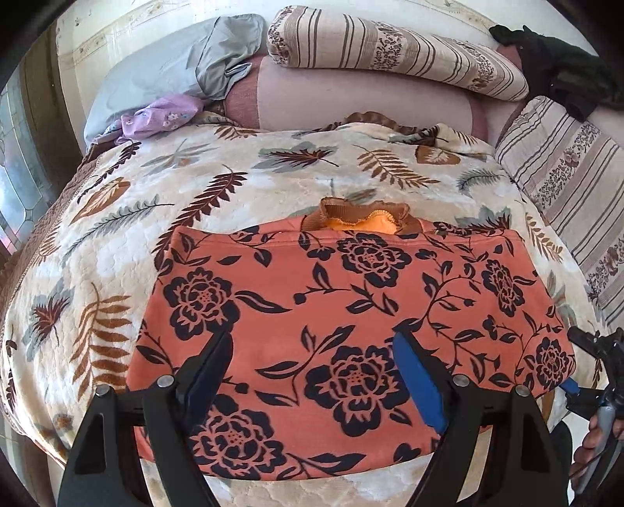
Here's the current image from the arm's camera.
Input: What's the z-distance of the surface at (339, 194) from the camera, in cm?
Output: approximately 34.0 cm
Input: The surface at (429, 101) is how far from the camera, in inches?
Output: approximately 18.6 in
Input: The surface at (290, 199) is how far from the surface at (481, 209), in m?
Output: approximately 0.344 m
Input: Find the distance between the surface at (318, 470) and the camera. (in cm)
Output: approximately 11.6 cm
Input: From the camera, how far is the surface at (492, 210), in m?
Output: approximately 0.349 m
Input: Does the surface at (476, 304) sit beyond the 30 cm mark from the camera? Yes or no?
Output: no
